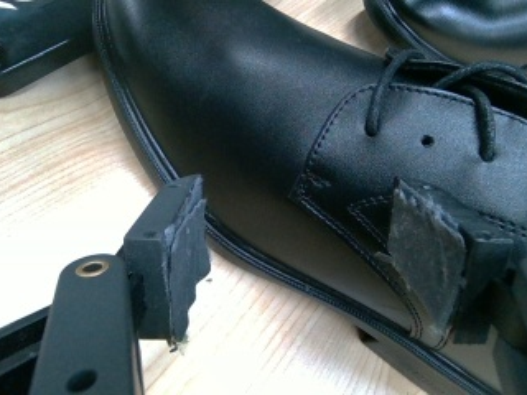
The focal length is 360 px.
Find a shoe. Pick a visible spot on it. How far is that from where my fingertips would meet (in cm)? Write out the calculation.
Where the fingertips would meet: at (293, 204), depth ≈ 11.2 cm
Shoe: at (330, 135), depth ≈ 12.1 cm
Ahead = object depth − fingertip depth = 12.1 − 11.2 = 0.9 cm
Right of the fingertips ≈ 1.3 cm
Down from the fingertips ≈ -2.3 cm
Distance = √(ahead² + right² + down²) = √(0.9² + 1.3² + (-2.3)²) = 2.8 cm
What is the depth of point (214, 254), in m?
0.166
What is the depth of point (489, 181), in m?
0.104
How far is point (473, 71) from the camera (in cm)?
10.8
